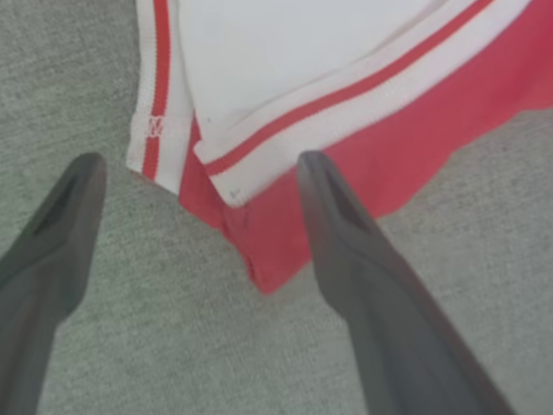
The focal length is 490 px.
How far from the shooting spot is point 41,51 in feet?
0.39

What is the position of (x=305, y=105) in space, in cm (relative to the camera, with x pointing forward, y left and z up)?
(13.5, -0.8, 2.9)

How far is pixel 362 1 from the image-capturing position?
0.13 m

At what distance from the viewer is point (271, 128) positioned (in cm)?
13.4

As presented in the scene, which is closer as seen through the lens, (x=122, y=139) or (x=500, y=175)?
(x=122, y=139)

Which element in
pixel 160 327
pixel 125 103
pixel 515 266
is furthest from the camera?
pixel 515 266

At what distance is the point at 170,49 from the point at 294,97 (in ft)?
0.12

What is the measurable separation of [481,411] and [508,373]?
14.8 centimetres

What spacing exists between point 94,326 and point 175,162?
53 millimetres

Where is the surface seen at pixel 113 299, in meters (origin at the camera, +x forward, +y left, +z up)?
(0.140, 0.047, -0.026)

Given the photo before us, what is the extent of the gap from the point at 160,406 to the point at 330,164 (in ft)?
0.33

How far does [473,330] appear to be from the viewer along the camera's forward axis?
0.595 feet

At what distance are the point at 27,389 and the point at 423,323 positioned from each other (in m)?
0.06

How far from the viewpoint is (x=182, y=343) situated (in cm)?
15.1

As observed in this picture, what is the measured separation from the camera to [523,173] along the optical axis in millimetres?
166

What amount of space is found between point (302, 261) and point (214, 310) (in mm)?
30

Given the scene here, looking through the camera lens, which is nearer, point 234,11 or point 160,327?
point 234,11

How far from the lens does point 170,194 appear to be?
136 mm

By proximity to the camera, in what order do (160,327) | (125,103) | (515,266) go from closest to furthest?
(125,103)
(160,327)
(515,266)

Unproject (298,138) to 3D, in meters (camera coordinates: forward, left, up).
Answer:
(0.135, -0.006, 0.019)

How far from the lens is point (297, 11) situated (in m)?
0.13

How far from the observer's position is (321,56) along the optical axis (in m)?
0.14
